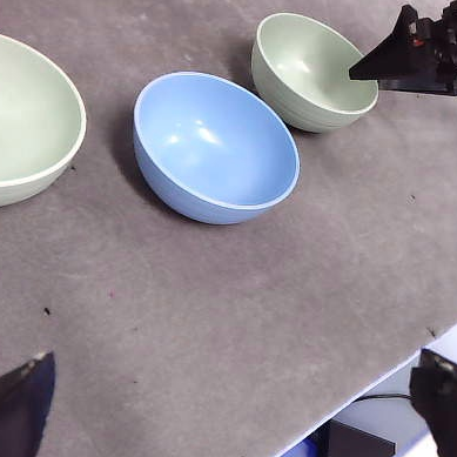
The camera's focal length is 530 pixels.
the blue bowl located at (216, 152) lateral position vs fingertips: Left by 17 mm
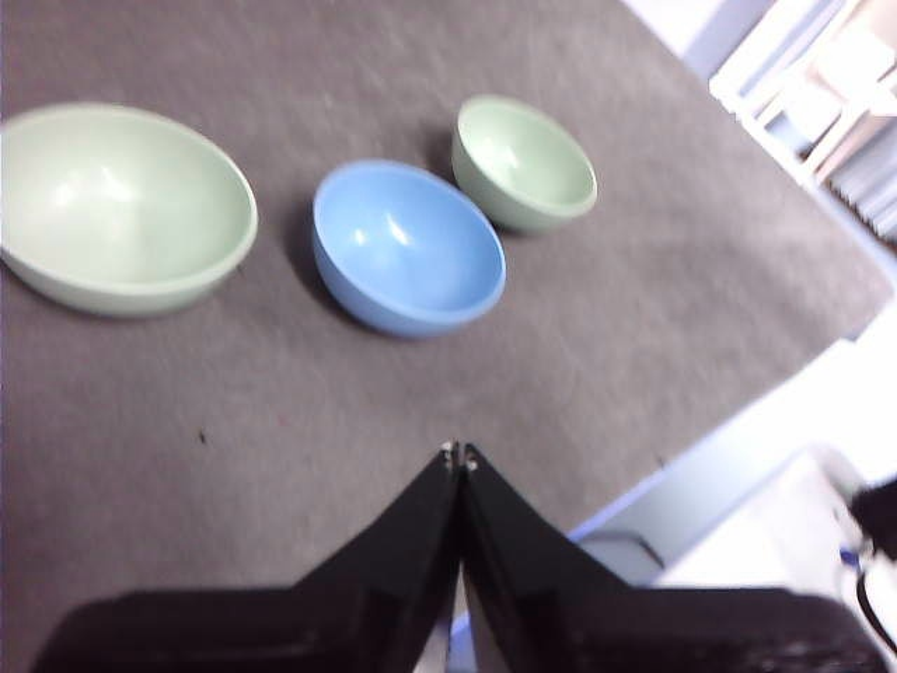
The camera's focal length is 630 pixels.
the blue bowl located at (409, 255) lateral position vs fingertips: Left by 37 mm
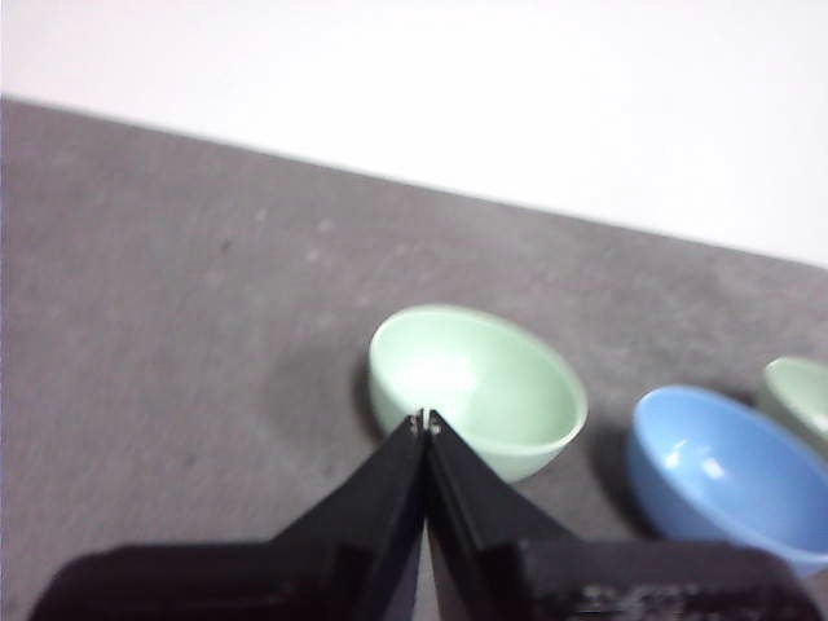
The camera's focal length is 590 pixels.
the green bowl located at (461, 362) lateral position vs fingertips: Right by 27 mm
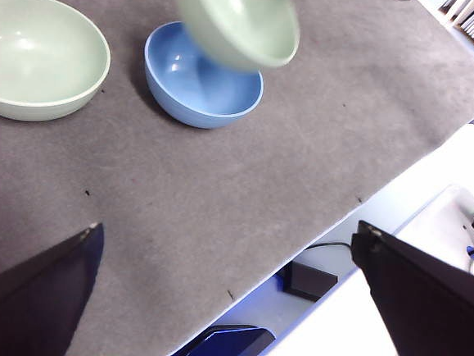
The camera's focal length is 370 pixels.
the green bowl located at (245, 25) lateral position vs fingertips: Right by 17 mm
